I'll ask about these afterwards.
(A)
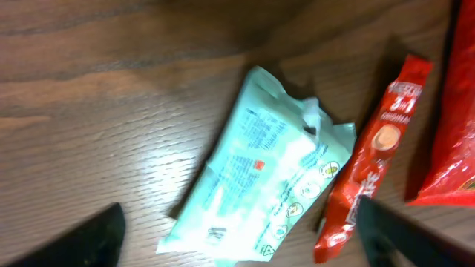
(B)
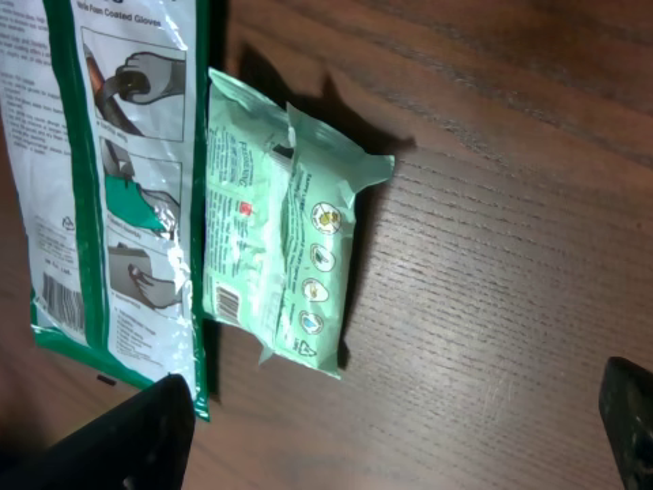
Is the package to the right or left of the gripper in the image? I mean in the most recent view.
left

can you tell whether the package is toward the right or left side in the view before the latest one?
right

